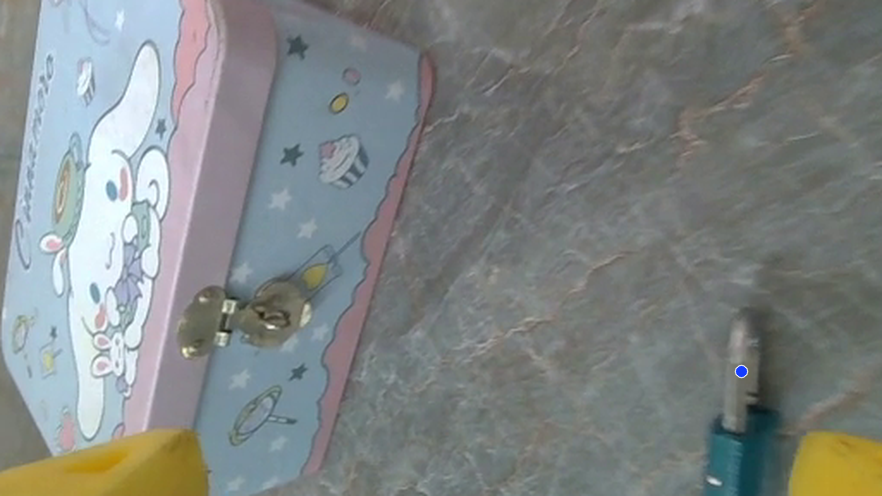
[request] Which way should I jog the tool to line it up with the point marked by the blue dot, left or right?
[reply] right
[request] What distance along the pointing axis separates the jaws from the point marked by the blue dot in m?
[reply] 0.046 m
